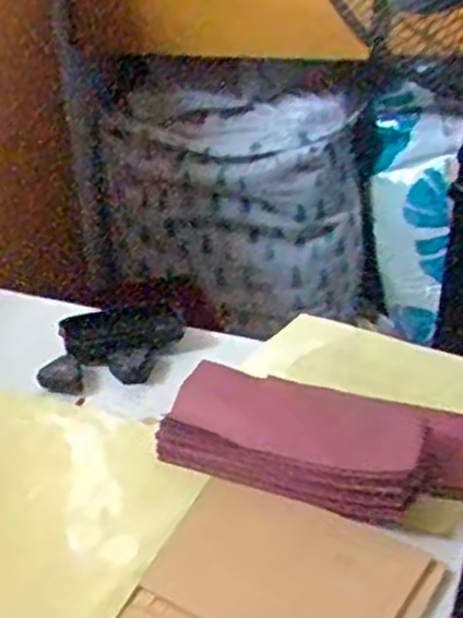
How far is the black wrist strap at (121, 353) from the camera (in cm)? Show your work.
Edges: (43, 366), (178, 341)
Physical size: about 12.3 cm
Apparent size = sqrt((178 - 43)^2 + (366 - 341)^2) = 137 px
Focal length: about 800 px
Depth = focal length * physical size / apparent size = 800 * 12.3 / 137 = 71.8 cm
